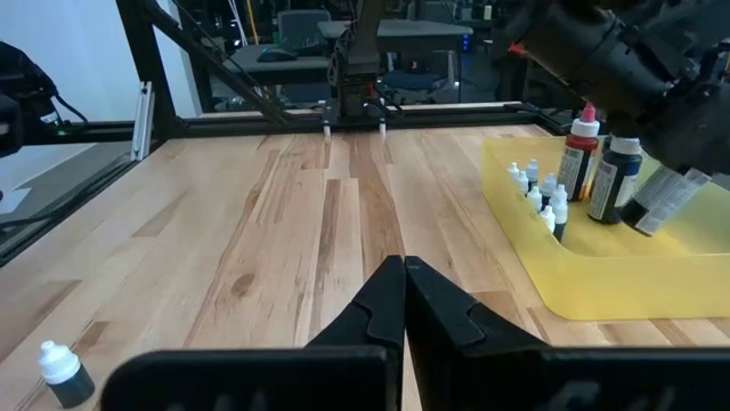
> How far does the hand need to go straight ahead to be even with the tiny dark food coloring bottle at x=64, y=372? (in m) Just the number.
0.082
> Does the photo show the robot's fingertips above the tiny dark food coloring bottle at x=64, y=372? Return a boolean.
true
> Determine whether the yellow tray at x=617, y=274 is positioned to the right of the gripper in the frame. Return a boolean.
true
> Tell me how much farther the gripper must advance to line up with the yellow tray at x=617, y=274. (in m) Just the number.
0.136
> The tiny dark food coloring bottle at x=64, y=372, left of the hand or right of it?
left
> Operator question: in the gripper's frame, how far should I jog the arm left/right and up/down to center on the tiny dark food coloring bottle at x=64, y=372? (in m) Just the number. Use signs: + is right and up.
-0.200, -0.121
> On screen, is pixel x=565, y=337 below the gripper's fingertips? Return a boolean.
true
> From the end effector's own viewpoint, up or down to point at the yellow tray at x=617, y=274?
down
